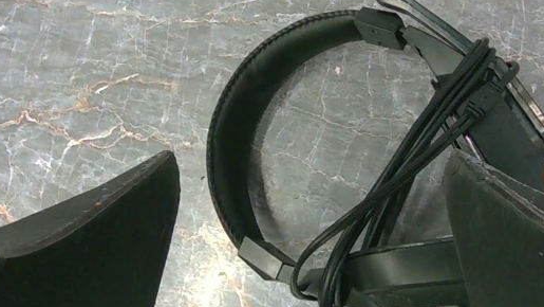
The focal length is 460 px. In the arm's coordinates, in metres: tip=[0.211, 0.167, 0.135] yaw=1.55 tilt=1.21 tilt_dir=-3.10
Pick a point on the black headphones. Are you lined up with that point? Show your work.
Black headphones: pixel (402, 280)
Spot straight below the gripper: (349, 203)
Error right in the image ≈ 0.028 m
Error up in the image ≈ -0.038 m
Image right, in the arm's axes = (cos(yaw), sin(yaw)) = (cos(1.55), sin(1.55)) = (0.021, 1.000)
Image up, in the arm's axes = (-sin(yaw), cos(yaw)) = (-1.000, 0.021)
Move = error right × image right + error up × image up = 0.028 × (0.021, 1.000) + (-0.038) × (-1.000, 0.021) = (0.039, 0.027) m
Goal = tip + move = (0.211, 0.167) + (0.039, 0.027) = (0.250, 0.194) m
Length of the move = √(0.039² + 0.027²) = 0.047 m
Lined up (within 0.02 m)? 0.047 ≥ 0.02, so no
